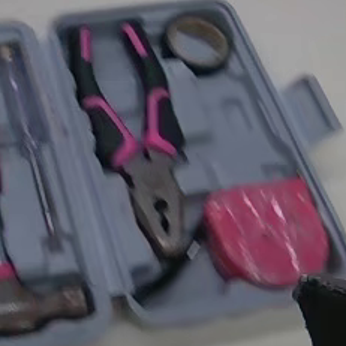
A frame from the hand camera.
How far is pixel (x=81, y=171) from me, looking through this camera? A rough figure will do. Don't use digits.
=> Thirty centimetres
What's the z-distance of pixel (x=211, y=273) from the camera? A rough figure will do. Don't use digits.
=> Thirty centimetres
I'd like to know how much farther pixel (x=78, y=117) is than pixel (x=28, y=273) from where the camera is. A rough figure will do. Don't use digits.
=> Five centimetres
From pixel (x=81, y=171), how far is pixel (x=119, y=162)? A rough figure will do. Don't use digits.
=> Two centimetres
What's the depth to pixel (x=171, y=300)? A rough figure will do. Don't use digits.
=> Twenty-nine centimetres
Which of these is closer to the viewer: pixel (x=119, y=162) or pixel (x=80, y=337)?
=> Pixel (x=80, y=337)
